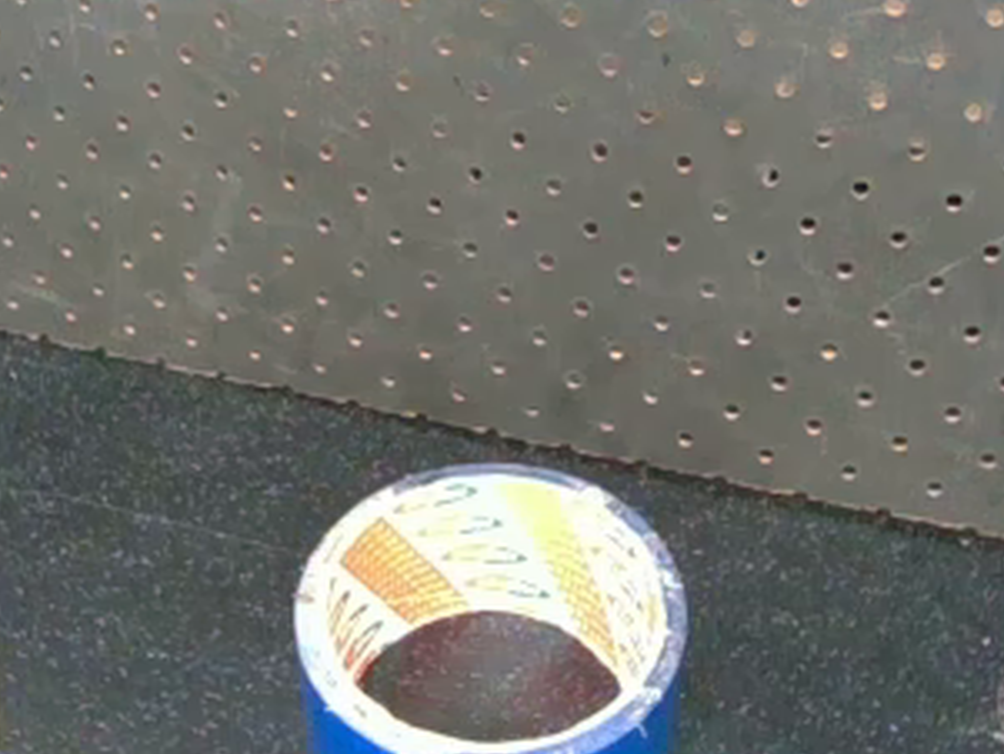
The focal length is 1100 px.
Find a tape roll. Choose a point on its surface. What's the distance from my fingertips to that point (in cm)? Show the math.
Where the fingertips would meet: at (504, 630), depth ≈ 9.9 cm
Tape roll: at (465, 545), depth ≈ 27.4 cm
Forward = object depth - fingertip depth = 27.4 - 9.9 = 17.5 cm
Right of the fingertips ≈ -0.9 cm
Down from the fingertips ≈ 3.2 cm
Straight-line distance = √(forward² + right² + down²) = √(17.5² + (-0.9)² + 3.2²) = 17.8 cm
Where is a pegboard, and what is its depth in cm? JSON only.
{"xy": [912, 148], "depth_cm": 31.2}
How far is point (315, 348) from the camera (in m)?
0.39
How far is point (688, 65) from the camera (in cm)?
32.3
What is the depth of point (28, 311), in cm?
42.2
